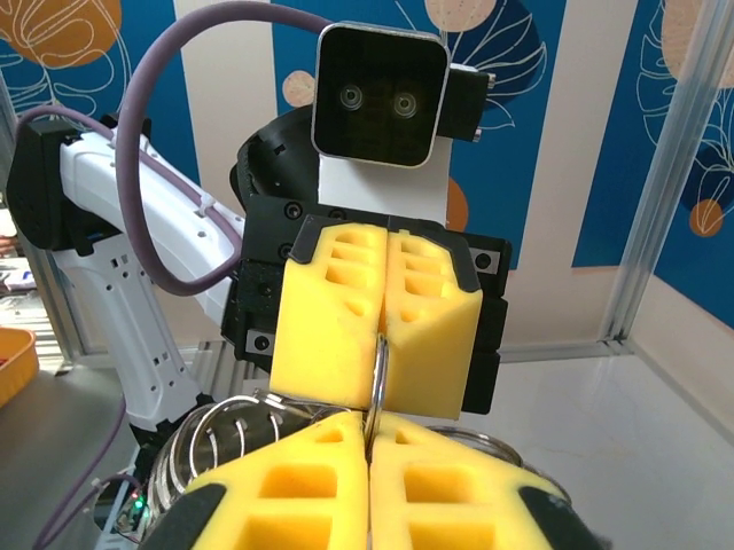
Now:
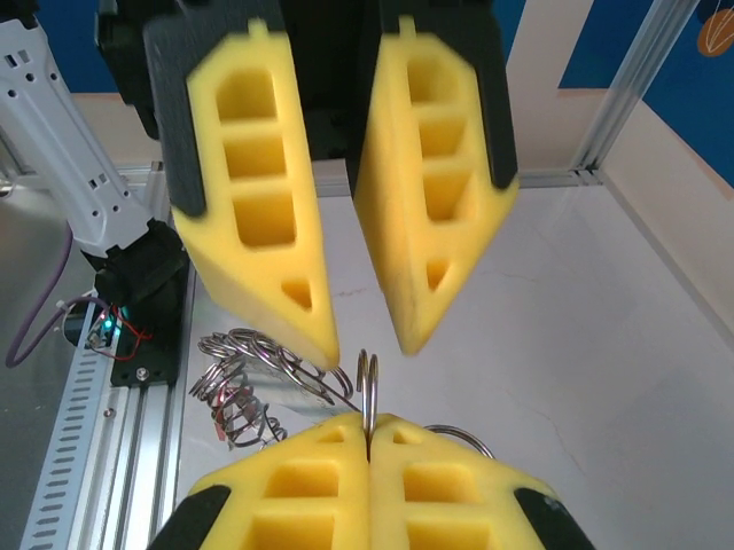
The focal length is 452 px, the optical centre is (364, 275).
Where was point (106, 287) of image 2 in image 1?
[146, 462]
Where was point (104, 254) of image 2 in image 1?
[154, 428]
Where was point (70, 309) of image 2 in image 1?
[103, 489]
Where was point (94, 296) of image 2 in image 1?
[129, 473]
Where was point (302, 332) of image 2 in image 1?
moved
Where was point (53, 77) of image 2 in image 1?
[142, 274]
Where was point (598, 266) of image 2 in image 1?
[646, 439]
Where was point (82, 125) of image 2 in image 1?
[152, 310]
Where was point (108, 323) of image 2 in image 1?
[138, 504]
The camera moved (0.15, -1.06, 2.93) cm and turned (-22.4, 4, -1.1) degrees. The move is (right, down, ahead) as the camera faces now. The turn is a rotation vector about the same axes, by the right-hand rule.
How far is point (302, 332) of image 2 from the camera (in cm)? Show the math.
Match in image 1: it moved, so can't triangulate
Estimated depth: about 8.0 cm
